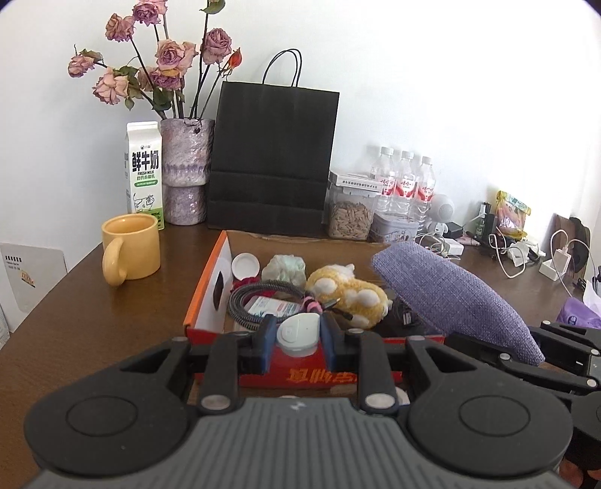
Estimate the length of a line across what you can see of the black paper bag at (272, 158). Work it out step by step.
Real size ~ 24.9 cm
Edges: (212, 152), (329, 165)
Apparent size = sqrt((329 - 212)**2 + (165 - 152)**2) = 118 px
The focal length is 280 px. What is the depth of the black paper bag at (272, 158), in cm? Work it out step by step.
Distance from the camera = focal length * real size / apparent size = 280 * 24.9 / 118 = 59.1 cm
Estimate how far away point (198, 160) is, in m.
0.55
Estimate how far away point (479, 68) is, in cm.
59.2
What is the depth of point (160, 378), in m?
0.07
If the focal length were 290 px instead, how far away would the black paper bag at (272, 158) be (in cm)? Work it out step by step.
Distance from the camera = focal length * real size / apparent size = 290 * 24.9 / 118 = 61.2 cm
